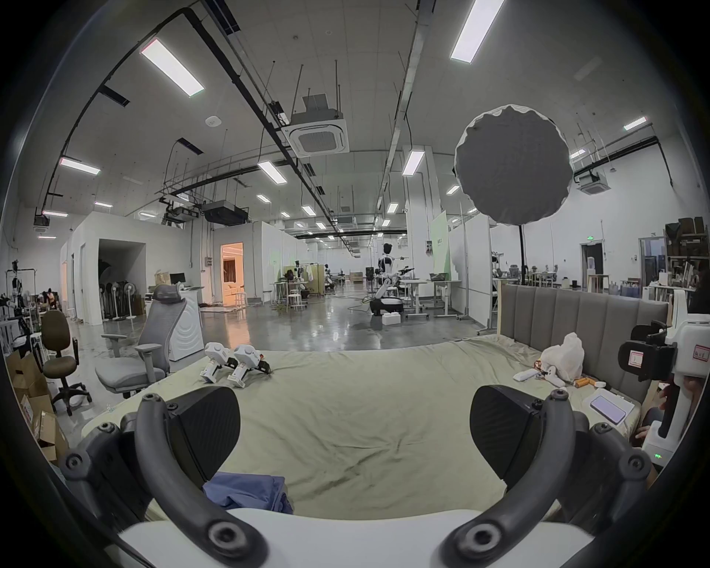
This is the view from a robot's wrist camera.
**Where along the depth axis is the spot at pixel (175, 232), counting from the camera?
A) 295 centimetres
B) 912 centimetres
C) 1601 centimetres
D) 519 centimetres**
D) 519 centimetres

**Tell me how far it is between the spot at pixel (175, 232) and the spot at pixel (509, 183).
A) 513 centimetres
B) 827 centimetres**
B) 827 centimetres

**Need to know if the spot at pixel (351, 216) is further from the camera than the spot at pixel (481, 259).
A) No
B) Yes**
B) Yes

